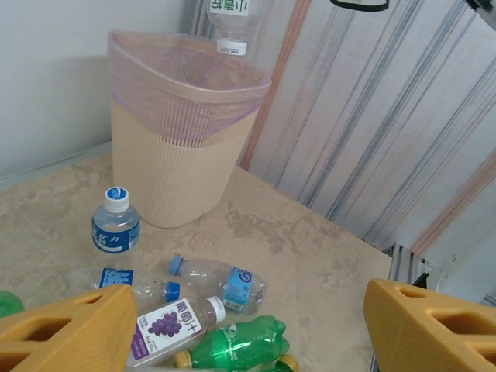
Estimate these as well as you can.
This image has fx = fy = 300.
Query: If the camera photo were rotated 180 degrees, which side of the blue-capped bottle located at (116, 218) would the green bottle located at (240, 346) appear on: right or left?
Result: Left
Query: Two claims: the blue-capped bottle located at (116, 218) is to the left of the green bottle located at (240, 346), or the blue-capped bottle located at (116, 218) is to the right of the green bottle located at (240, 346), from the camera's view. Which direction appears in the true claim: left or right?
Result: Left
